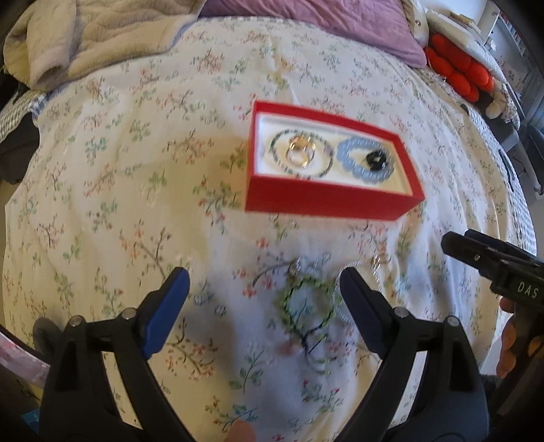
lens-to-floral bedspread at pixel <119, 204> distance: 180 millimetres
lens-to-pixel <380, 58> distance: 357 millimetres
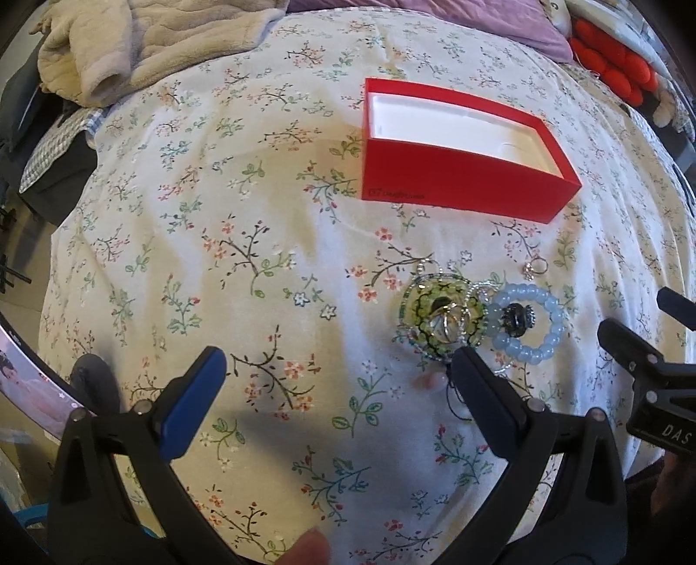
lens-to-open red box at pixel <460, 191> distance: 172 millimetres
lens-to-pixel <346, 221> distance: 186 millimetres
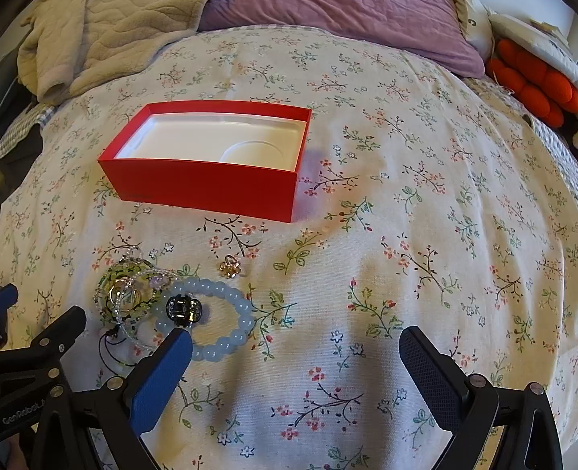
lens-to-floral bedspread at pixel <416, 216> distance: 213 millimetres
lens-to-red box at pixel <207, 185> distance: 180 millimetres
